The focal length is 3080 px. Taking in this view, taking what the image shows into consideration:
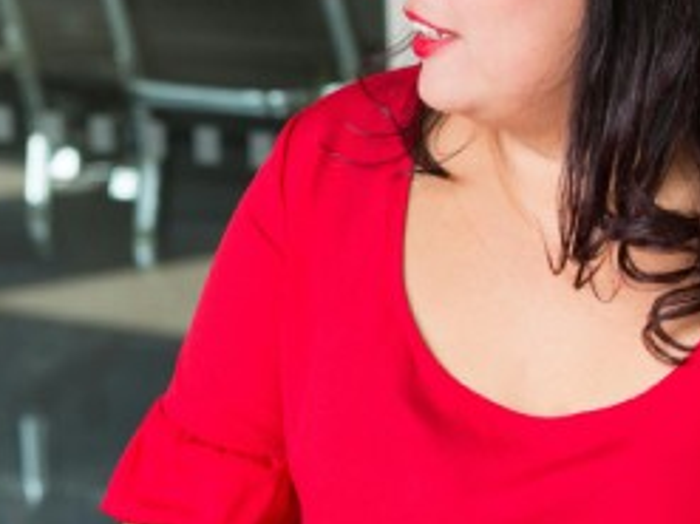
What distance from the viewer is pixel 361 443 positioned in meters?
2.25

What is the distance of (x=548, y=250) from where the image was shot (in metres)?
2.26

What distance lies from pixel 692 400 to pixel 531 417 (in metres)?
0.11

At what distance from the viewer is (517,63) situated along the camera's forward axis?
2.19 metres

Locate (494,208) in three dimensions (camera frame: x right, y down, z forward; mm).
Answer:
(107, -40, 2315)

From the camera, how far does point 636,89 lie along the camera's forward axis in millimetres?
2193

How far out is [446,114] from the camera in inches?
93.5

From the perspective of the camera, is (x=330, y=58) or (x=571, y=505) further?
(x=330, y=58)

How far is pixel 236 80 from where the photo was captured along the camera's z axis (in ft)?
17.1

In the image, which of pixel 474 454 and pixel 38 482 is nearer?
pixel 474 454

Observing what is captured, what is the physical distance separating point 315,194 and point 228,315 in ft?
0.38

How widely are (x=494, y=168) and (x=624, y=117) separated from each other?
0.16 m

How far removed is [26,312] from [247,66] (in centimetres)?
59

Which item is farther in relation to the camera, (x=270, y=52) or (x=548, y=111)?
(x=270, y=52)

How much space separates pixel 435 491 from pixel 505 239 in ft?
0.68

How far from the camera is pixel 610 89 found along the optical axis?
2.21 metres

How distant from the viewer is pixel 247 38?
518 centimetres

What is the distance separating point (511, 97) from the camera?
2.21 metres

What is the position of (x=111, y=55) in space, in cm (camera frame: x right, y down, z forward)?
(-40, -35, 521)

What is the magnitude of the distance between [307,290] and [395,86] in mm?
202

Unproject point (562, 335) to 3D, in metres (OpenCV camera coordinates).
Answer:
(0.15, 0.05, 2.22)
